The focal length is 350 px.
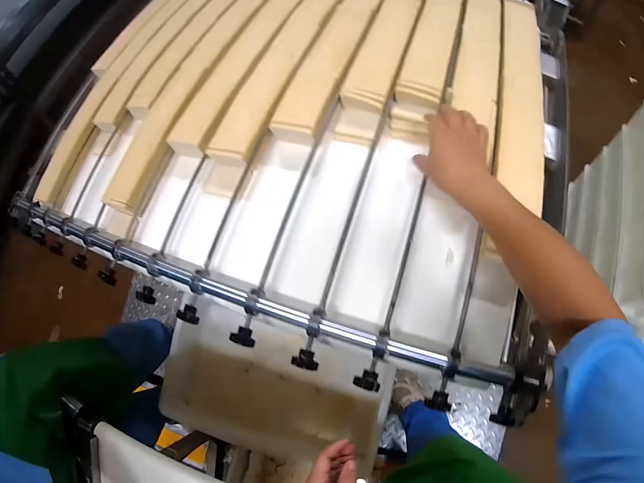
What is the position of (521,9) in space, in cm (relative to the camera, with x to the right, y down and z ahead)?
(42.4, -54.9, 58.1)

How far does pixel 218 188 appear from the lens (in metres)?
0.59

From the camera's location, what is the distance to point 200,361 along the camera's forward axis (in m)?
1.05

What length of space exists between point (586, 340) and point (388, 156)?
1.306 ft

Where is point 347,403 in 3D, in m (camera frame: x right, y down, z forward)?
(0.068, 0.492, 0.998)

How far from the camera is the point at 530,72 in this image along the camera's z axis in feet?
1.69

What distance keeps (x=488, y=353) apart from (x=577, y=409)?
0.23 meters

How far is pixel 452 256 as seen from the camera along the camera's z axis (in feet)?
1.59

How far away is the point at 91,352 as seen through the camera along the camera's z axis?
699 mm

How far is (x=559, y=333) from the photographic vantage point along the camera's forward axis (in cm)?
27.9

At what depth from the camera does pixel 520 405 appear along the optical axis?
0.38 meters

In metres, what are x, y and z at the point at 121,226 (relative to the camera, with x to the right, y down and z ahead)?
(-0.383, -0.036, 0.593)

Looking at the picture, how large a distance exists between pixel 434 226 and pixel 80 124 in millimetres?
827

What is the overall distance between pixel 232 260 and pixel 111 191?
30.3cm

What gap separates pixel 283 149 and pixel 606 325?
1.709 feet

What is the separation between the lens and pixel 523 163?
1.504 ft

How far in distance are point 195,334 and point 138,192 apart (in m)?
0.67

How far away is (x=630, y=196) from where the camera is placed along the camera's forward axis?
2.156ft
